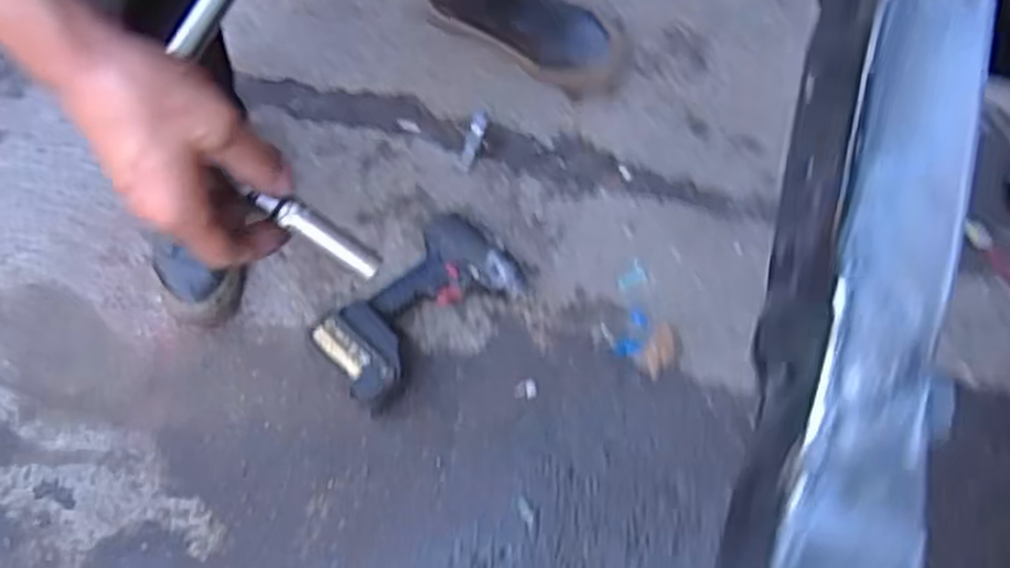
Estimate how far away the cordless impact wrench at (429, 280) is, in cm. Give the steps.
Opposite edges: (338, 371), (495, 239)
True size across the line of sight: about 23.8 cm
Apparent size = sqrt((495 - 338)^2 + (371 - 239)^2) = 205 px
Focal length: about 860 px
Depth = focal length * true size / apparent size = 860 * 23.8 / 205 = 99.8 cm
